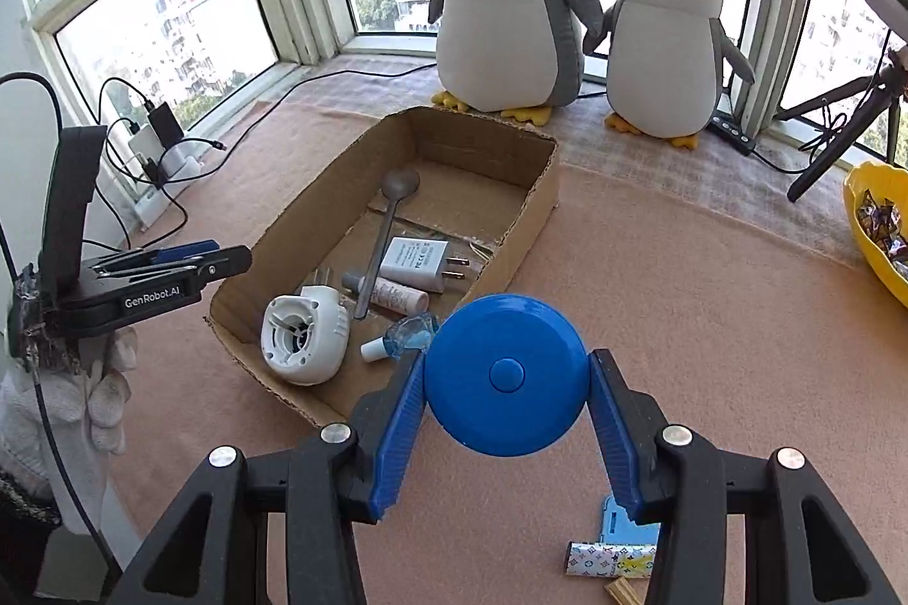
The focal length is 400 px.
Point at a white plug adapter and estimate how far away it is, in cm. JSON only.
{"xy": [417, 264], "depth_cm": 28.2}
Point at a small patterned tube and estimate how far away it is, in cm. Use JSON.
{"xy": [610, 560], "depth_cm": 16.6}
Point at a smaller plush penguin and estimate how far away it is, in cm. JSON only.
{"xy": [665, 47], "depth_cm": 31.4}
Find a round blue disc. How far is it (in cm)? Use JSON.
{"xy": [507, 375], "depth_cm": 10.8}
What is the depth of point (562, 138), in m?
0.41
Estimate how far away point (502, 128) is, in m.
0.32
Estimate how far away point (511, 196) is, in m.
0.35
